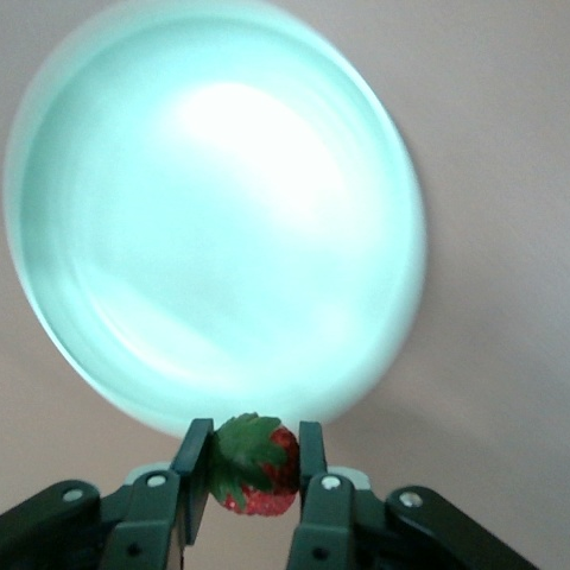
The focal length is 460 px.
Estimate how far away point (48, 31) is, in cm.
23.0
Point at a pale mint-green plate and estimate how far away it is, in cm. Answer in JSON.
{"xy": [215, 225], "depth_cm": 22.5}
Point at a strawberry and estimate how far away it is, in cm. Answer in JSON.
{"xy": [254, 450], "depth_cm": 13.8}
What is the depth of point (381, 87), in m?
0.20
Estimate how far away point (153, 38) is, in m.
0.20
